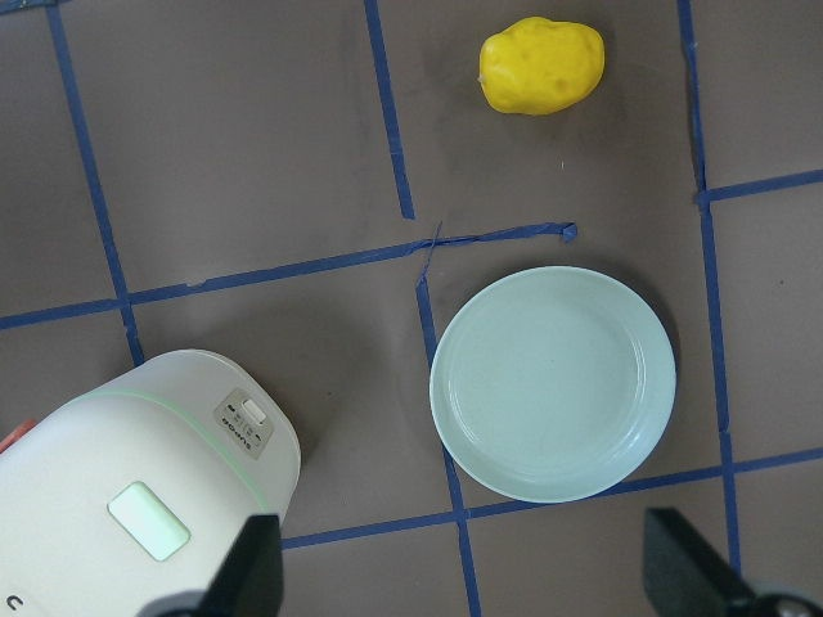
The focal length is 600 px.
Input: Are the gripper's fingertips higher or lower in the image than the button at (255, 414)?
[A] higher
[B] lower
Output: B
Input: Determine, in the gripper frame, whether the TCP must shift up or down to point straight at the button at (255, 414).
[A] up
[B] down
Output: B
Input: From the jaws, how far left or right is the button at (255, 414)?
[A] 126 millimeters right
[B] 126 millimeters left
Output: B
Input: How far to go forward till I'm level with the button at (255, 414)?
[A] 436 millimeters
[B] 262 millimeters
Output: B
